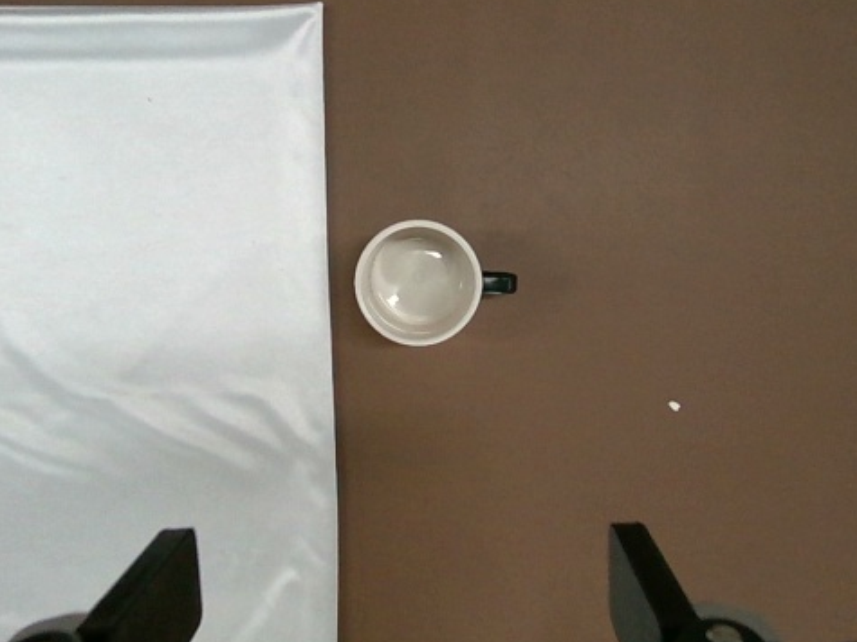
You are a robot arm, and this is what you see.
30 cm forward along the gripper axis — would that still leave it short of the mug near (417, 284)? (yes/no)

yes

